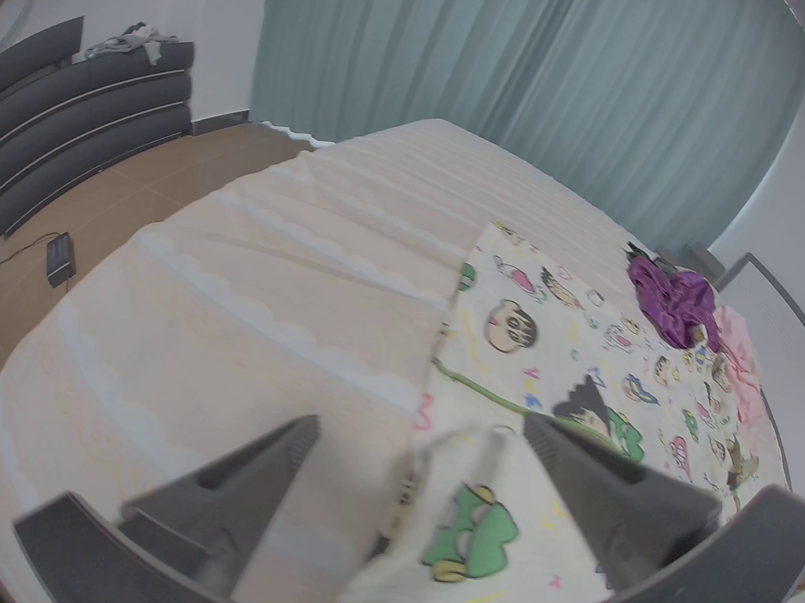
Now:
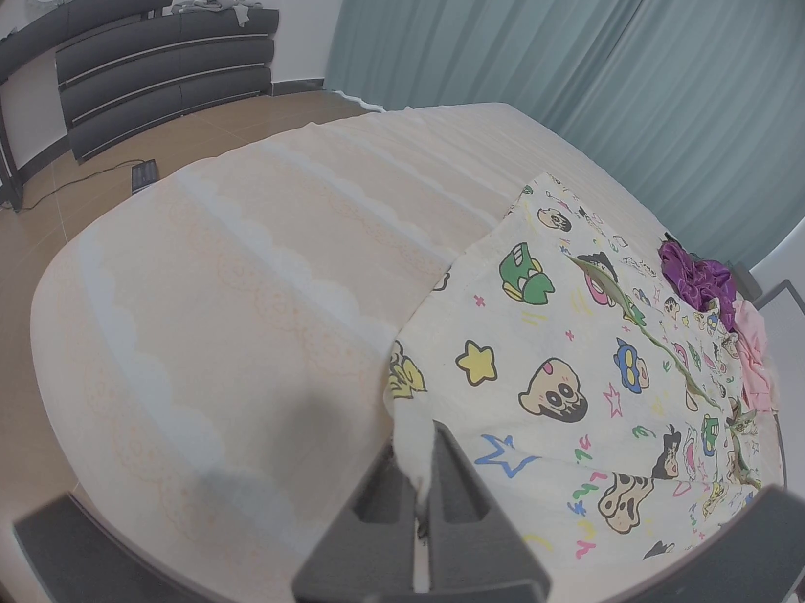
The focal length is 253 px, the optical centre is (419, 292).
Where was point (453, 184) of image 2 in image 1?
[334, 318]
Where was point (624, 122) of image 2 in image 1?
[566, 122]
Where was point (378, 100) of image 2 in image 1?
[305, 127]
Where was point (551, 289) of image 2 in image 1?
[501, 544]
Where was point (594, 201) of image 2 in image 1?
[552, 234]
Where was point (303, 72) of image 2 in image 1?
[226, 106]
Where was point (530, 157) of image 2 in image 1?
[470, 193]
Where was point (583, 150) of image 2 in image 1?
[526, 157]
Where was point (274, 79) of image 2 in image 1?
[195, 118]
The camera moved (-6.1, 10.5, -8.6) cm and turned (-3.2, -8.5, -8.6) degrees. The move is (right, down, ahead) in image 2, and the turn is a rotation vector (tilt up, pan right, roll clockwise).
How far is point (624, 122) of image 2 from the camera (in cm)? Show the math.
Same point in image 1: (566, 122)
Lens distortion: too large to triangulate
Estimated depth ≈ 94.1 cm
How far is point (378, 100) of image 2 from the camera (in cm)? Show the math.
Same point in image 1: (305, 127)
Lens distortion: too large to triangulate
Estimated depth ≈ 150.5 cm
